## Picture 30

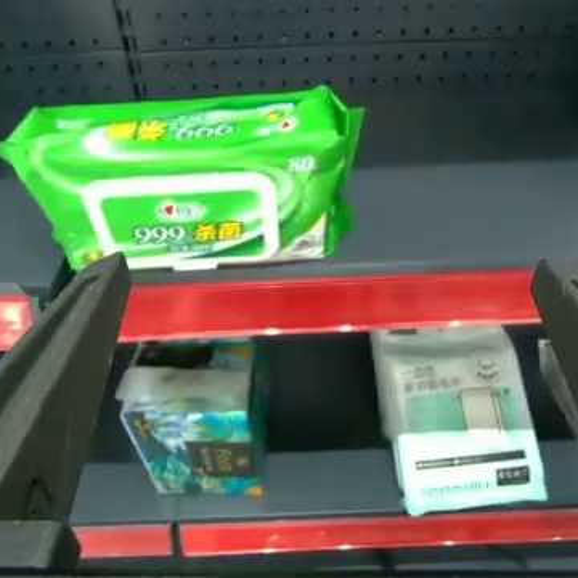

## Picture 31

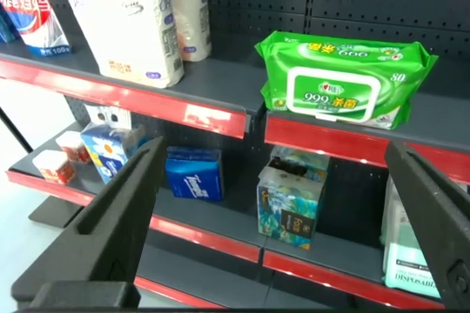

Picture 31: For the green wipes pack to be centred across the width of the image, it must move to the left.
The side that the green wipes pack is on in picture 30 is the left.
